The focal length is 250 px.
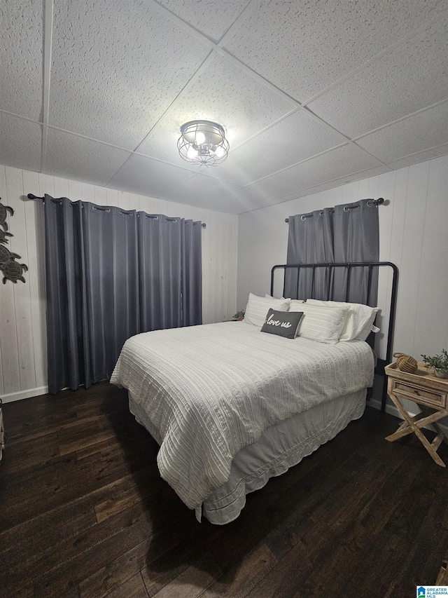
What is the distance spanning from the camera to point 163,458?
4.36 feet

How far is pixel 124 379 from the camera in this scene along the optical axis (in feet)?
7.13

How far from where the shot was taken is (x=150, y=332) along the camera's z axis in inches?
102

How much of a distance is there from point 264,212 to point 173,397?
10.4ft

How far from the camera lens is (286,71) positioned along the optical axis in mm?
1269

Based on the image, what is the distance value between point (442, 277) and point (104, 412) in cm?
336

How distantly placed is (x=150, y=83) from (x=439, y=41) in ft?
4.53

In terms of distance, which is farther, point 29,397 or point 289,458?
point 29,397

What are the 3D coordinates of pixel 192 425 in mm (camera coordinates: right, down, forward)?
(-167, 661, 1295)

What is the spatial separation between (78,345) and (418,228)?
3.79 m

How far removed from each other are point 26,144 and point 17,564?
2.70 metres

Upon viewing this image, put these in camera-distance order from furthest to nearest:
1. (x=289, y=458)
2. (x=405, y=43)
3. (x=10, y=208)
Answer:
(x=10, y=208)
(x=289, y=458)
(x=405, y=43)

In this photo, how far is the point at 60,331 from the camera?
2801 millimetres

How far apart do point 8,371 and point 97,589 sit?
7.76 feet

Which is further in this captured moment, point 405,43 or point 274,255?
point 274,255

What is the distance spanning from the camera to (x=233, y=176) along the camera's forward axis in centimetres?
262

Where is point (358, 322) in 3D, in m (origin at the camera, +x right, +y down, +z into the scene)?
(1.33, 0.23, 2.43)

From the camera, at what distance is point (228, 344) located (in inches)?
87.4

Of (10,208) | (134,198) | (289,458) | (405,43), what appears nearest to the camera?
(405,43)

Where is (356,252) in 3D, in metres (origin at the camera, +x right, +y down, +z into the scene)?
(1.46, -0.52, 2.72)

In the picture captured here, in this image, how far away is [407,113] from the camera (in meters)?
1.57

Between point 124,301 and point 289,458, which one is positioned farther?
point 124,301

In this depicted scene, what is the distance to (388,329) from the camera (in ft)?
8.21
